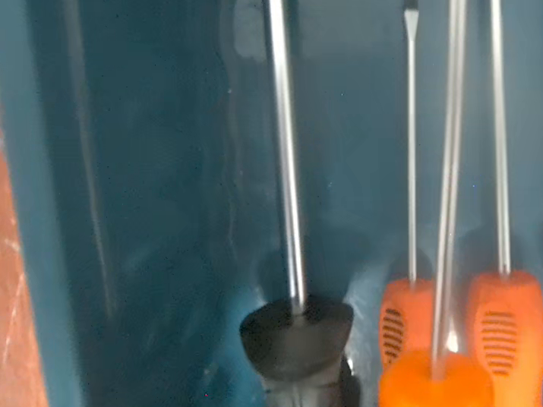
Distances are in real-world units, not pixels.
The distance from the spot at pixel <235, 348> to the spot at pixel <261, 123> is 0.06 m.
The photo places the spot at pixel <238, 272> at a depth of 0.15 m.
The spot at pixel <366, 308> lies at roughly 0.15 m from the camera.
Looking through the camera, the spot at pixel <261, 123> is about 0.14 m away.
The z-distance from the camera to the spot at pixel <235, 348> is 0.15 m.
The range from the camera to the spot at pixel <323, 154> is 0.14 m.
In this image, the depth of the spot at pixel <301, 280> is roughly 0.13 m.
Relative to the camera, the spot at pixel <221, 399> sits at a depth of 0.15 m.
